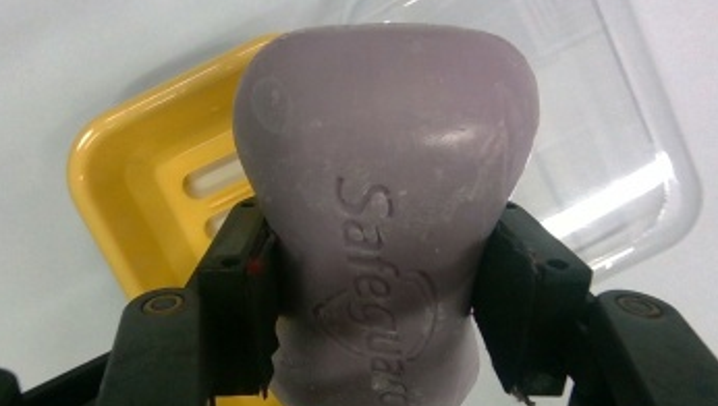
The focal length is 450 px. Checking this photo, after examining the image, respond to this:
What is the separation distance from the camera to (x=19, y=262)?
0.531 ft

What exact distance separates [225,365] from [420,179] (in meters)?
0.046

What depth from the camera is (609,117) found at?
17.5 cm

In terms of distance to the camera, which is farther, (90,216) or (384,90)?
(90,216)

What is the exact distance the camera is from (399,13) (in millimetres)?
163

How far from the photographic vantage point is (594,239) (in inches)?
7.09

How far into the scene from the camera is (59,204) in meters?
0.160

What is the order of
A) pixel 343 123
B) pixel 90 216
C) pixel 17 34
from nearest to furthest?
pixel 343 123 → pixel 90 216 → pixel 17 34

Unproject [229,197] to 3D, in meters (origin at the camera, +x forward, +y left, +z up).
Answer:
(0.161, 0.047, 0.002)

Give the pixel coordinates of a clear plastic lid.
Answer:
(606, 123)

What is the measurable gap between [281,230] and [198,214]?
3.42 inches

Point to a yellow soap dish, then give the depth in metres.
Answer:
(142,187), 0.151 metres

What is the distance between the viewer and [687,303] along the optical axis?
0.187 m

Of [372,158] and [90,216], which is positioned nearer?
[372,158]

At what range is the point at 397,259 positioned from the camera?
0.262 ft

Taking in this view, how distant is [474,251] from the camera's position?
0.282 feet

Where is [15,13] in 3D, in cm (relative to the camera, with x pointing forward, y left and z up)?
(15.1, 12.1, 6.7)

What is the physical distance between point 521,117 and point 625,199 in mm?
126

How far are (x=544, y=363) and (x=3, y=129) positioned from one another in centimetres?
18.7
